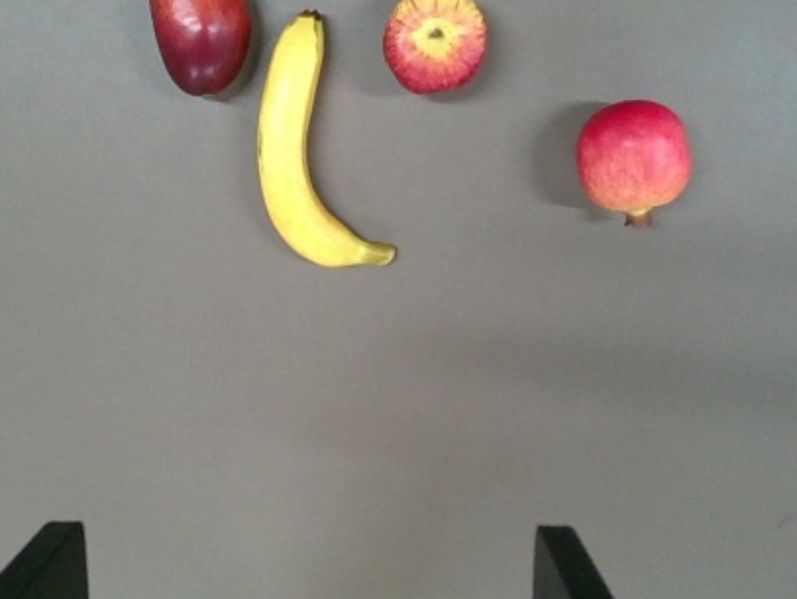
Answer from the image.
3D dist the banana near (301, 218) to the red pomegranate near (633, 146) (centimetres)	23
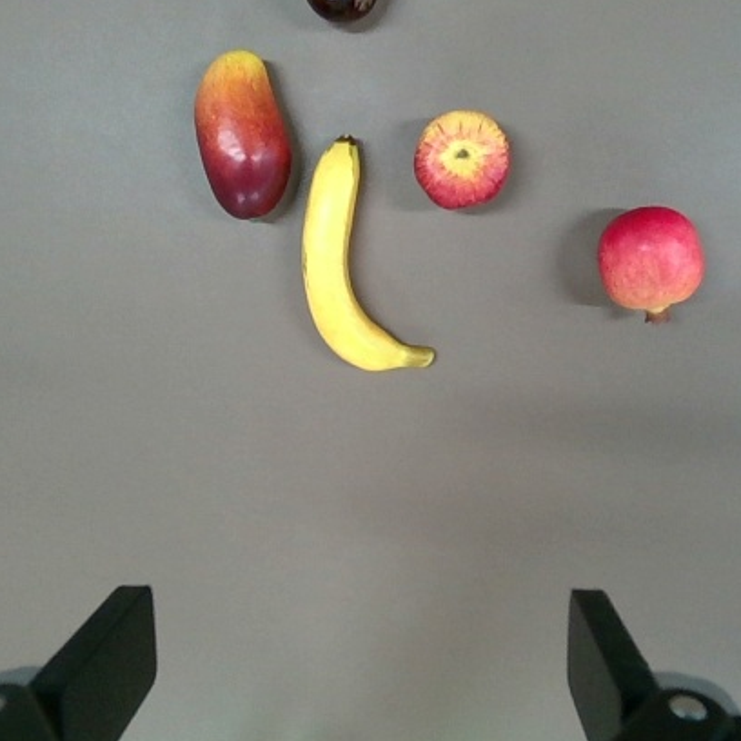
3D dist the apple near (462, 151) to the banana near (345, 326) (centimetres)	16
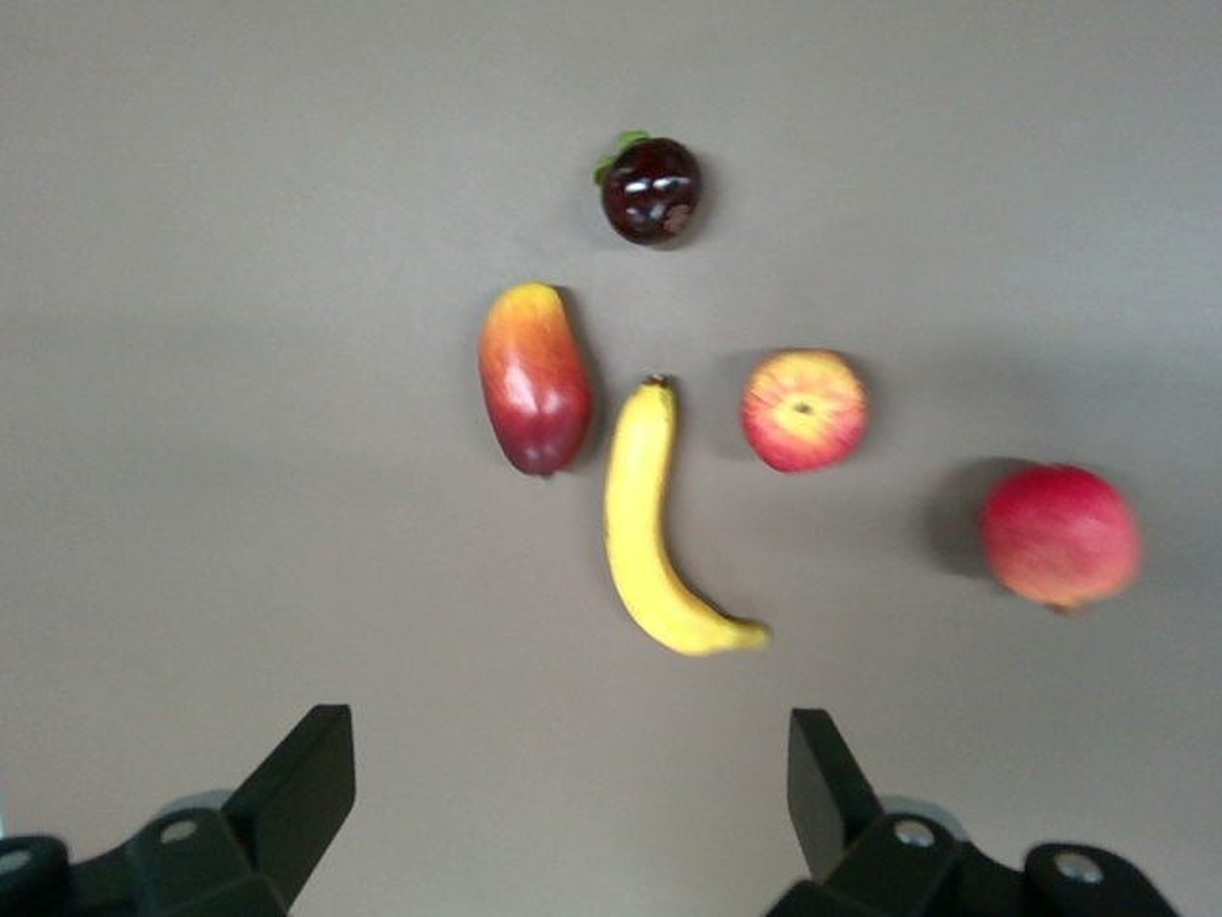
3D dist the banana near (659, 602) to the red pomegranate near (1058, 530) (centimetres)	23
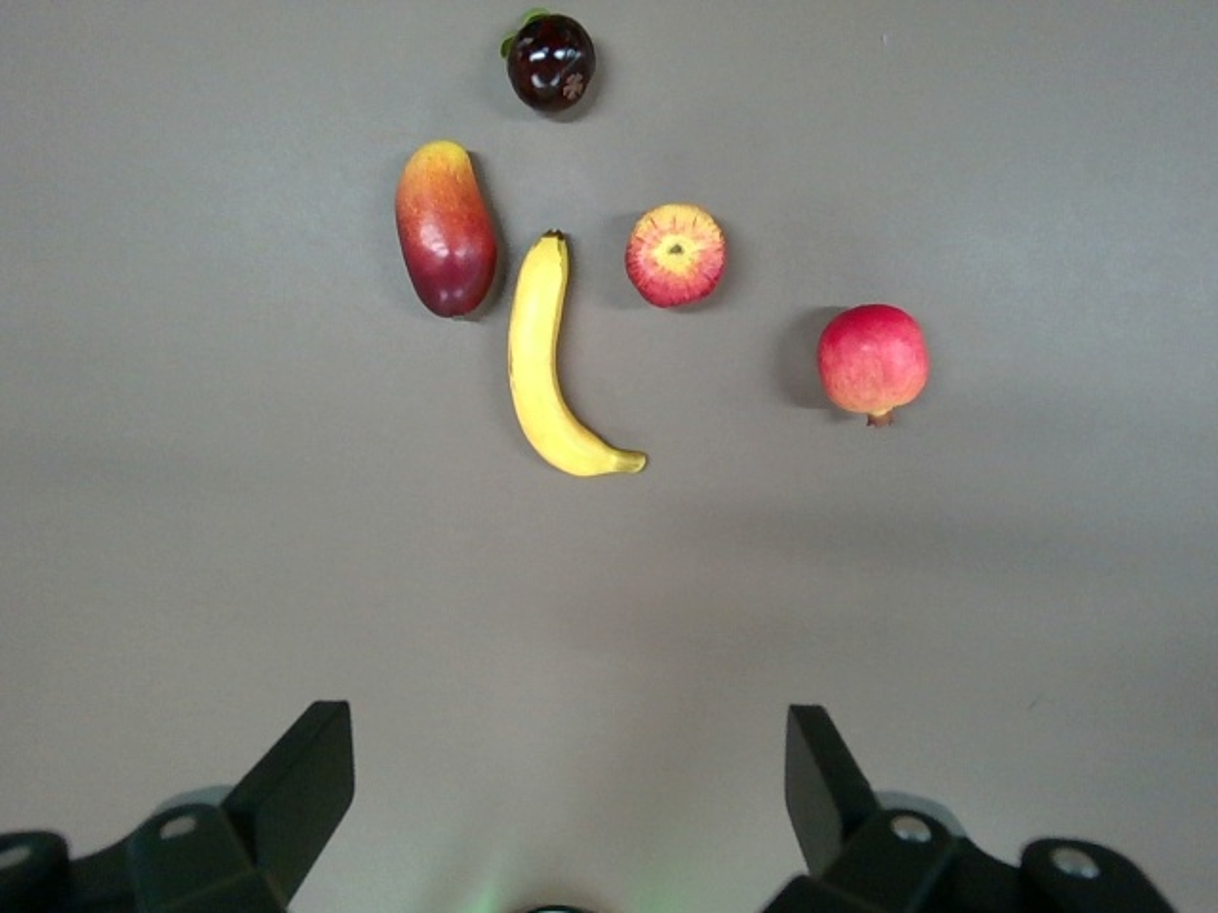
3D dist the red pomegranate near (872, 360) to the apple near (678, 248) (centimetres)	15
